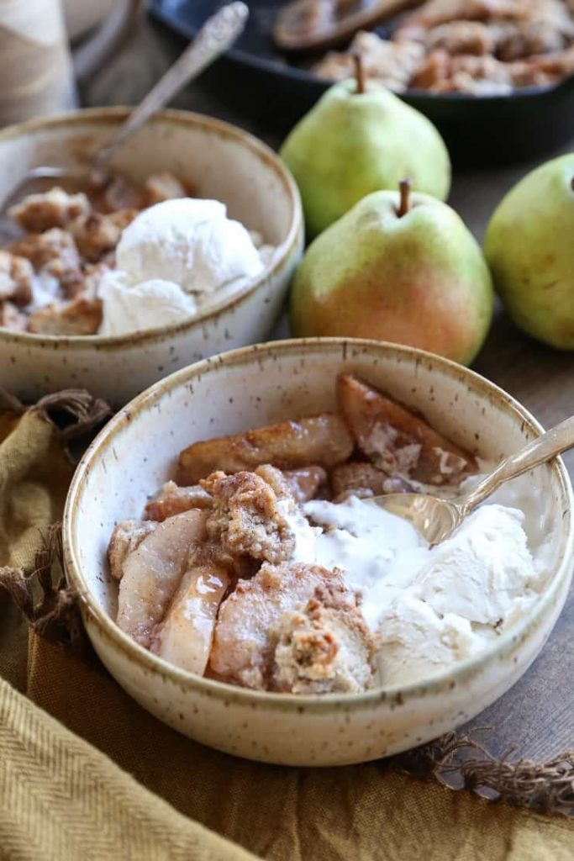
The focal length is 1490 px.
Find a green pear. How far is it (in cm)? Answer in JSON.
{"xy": [396, 277], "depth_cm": 53.3}
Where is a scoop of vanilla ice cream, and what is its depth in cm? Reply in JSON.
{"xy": [423, 578], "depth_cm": 45.3}
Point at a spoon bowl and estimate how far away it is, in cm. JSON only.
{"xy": [423, 513], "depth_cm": 48.6}
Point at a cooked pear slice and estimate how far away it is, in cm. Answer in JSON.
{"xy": [271, 449], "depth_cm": 50.3}
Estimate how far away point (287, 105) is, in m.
0.67
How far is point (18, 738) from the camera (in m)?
0.43
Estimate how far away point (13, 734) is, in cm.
42.7
